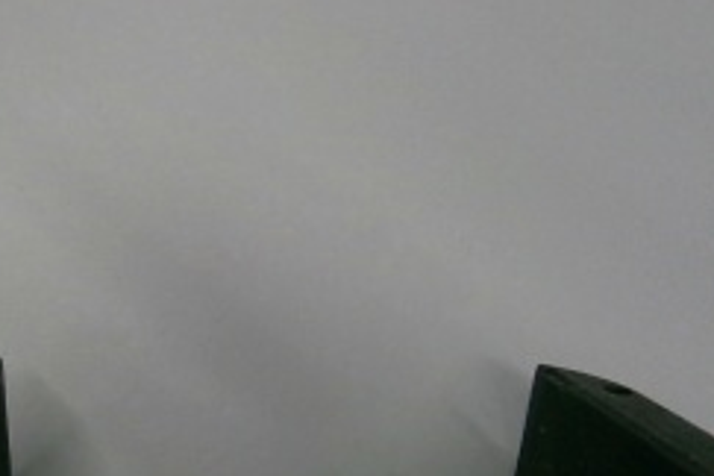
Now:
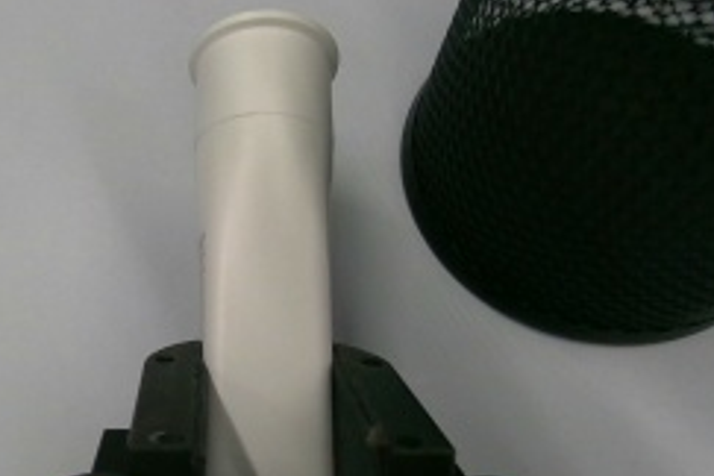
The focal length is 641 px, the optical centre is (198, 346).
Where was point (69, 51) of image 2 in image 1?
out of view
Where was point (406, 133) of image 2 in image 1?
out of view
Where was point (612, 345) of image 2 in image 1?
out of view
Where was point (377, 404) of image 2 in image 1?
on the gripper
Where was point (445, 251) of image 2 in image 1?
out of view
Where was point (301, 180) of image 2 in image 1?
out of view
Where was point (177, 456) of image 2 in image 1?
on the gripper
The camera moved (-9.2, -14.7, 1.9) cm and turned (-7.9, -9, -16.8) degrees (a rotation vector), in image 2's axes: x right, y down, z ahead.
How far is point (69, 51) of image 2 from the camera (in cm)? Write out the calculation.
Same point in image 1: out of view, so can't triangulate
Depth by eye ≈ 16.3 cm
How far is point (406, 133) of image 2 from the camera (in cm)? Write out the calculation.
Same point in image 1: out of view, so can't triangulate
Depth by eye ≈ 14.5 cm
